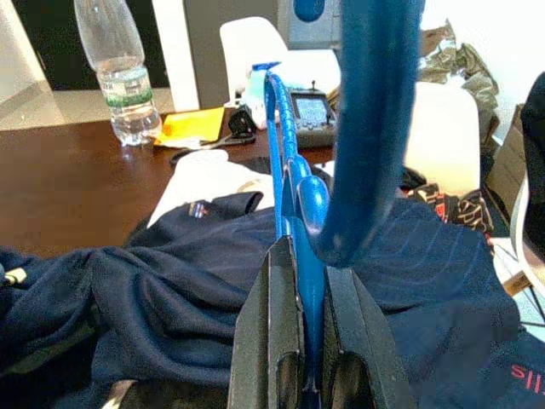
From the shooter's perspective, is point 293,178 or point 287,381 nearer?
point 287,381

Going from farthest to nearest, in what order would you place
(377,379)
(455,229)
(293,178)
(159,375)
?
1. (455,229)
2. (159,375)
3. (293,178)
4. (377,379)

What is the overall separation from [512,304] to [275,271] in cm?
26.3

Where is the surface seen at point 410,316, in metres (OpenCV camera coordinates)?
(0.098, 0.079, 0.243)

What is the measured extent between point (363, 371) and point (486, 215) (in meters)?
0.72

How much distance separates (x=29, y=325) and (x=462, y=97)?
2.403 feet

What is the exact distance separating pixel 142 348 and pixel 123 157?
44.8 cm

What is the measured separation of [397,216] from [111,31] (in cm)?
45.5

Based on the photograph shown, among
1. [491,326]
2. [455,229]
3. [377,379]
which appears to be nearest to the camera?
[377,379]

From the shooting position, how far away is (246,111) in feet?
1.96

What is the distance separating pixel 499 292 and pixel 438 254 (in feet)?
0.17

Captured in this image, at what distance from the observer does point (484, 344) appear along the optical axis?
0.24 meters

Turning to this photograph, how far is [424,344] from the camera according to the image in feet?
0.75

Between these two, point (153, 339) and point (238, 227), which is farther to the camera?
point (238, 227)

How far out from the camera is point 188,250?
269 mm

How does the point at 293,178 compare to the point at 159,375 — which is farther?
the point at 159,375

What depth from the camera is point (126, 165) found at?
556 millimetres

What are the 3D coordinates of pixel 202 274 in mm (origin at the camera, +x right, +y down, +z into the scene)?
(-45, 49, 240)

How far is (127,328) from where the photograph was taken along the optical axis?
195 millimetres

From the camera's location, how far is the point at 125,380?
0.23 meters

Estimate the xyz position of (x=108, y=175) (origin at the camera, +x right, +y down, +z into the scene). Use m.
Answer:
(-0.239, -0.039, 0.530)

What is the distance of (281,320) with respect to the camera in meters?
0.07

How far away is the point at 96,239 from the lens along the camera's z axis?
414 millimetres
